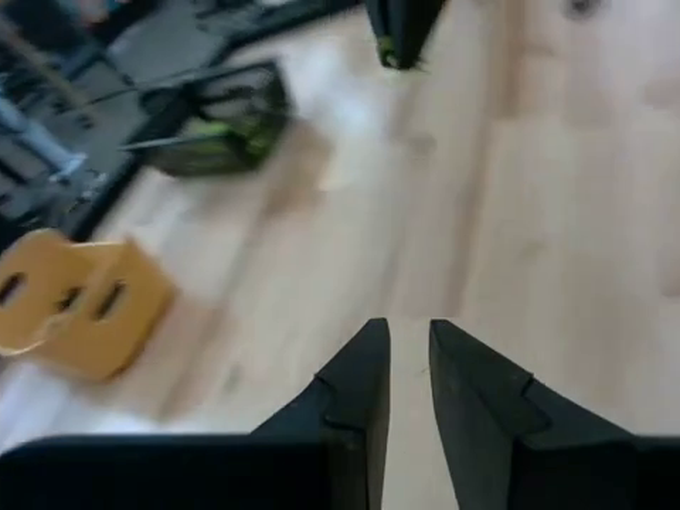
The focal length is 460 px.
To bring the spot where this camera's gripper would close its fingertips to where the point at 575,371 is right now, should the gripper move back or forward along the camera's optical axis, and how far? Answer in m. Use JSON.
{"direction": "forward", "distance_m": 0.076}

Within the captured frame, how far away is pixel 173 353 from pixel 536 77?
316 millimetres

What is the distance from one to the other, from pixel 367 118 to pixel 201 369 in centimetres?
23.8

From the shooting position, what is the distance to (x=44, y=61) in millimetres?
3825

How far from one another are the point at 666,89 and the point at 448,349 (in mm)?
267

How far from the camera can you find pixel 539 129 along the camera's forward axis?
0.28m

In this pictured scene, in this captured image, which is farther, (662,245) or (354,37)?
(354,37)

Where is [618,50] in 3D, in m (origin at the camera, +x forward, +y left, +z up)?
(0.297, -0.188, 0.138)

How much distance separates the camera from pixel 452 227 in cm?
26.7

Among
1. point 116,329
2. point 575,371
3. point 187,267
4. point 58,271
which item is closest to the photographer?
point 575,371

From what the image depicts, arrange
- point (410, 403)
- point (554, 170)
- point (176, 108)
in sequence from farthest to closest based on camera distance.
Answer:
point (176, 108) → point (554, 170) → point (410, 403)

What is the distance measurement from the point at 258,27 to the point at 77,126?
13.390ft

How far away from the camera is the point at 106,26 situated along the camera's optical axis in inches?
194.85

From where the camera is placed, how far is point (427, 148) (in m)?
0.33

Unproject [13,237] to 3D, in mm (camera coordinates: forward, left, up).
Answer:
(2300, 1573, 85)

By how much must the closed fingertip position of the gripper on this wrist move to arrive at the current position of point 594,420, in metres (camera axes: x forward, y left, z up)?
(-0.049, -0.018, -0.002)

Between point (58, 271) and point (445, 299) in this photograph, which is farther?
point (58, 271)

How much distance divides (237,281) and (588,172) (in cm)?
23.4

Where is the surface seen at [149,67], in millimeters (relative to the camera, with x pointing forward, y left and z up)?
(4218, 1701, 1683)

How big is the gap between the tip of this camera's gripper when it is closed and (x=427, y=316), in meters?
0.13

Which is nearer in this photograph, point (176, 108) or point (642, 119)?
point (642, 119)

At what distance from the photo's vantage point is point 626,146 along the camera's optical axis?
0.24 m

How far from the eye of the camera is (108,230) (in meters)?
0.48

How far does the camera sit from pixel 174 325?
1.078 ft

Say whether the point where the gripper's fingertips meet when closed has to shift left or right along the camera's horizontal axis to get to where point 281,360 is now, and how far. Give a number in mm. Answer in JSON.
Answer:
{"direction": "left", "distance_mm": 50}

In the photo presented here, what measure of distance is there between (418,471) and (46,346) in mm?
229

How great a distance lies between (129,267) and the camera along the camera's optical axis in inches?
12.44
